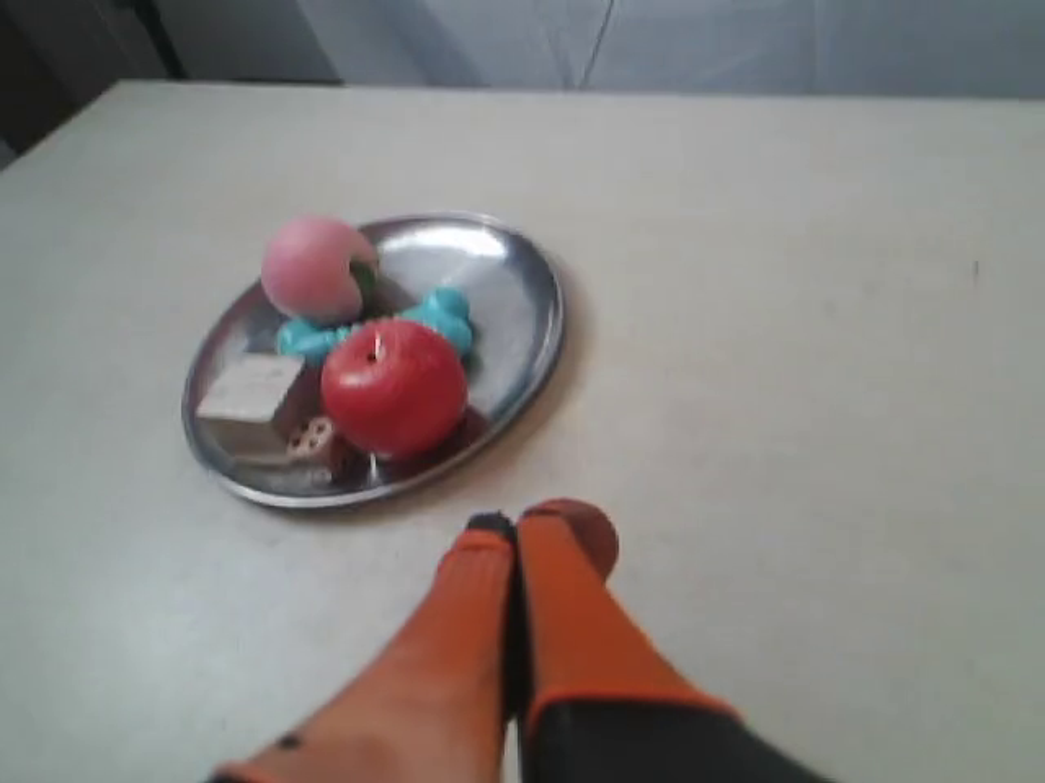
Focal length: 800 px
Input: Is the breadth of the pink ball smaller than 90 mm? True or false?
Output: true
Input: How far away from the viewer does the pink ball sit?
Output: ~530 mm
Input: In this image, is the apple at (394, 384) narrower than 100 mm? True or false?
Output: true
